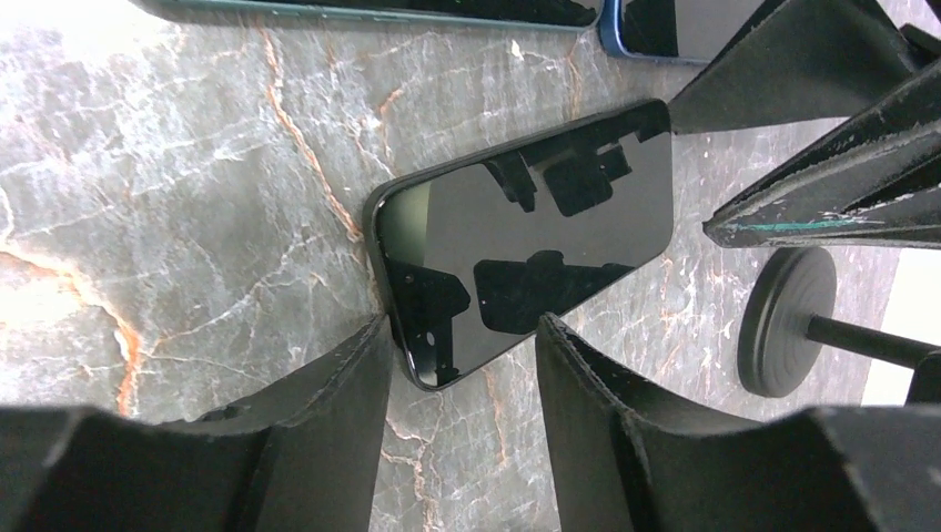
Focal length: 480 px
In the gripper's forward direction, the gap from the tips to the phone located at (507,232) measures 3.1 centimetres.
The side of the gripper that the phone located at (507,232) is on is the right.
